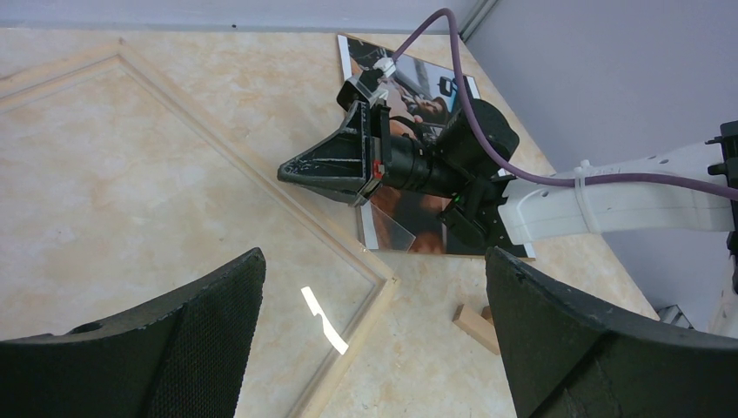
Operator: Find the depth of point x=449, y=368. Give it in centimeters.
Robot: The depth is 44.4 cm.
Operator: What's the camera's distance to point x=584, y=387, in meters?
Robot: Estimated at 0.078 m.
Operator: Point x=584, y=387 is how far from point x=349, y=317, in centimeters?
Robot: About 35.5 cm.
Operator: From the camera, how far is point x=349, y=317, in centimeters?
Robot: 41.6 cm.
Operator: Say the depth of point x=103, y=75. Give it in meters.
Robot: Roughly 0.423 m.
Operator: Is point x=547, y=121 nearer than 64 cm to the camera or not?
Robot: No.
